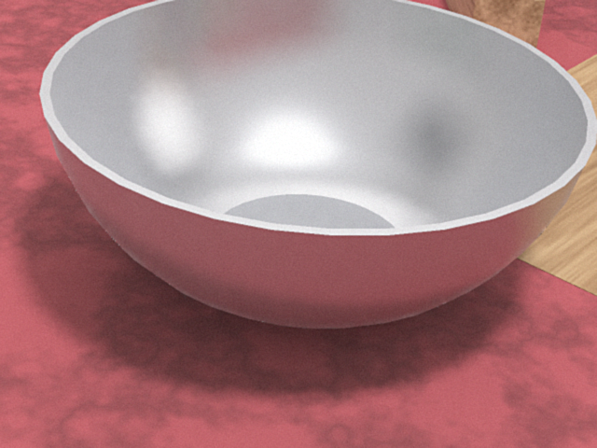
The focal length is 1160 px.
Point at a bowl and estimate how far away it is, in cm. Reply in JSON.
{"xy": [316, 150], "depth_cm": 44.7}
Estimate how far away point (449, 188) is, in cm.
42.4
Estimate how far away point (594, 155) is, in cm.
48.5
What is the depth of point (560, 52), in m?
0.576
